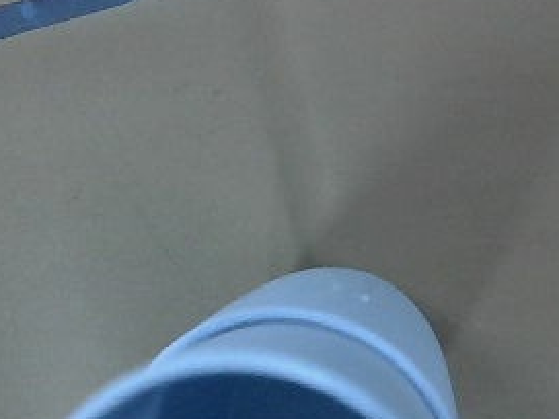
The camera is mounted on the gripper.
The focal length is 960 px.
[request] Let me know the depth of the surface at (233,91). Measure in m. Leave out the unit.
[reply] 0.306
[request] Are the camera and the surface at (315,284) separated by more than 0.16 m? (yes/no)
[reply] Yes.
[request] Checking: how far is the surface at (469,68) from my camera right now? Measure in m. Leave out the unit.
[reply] 0.290
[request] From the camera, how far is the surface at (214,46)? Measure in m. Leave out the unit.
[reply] 0.305
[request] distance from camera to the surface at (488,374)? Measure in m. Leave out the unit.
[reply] 0.302
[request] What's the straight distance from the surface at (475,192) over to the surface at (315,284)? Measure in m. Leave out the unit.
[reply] 0.059
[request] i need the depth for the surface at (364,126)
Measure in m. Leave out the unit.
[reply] 0.299
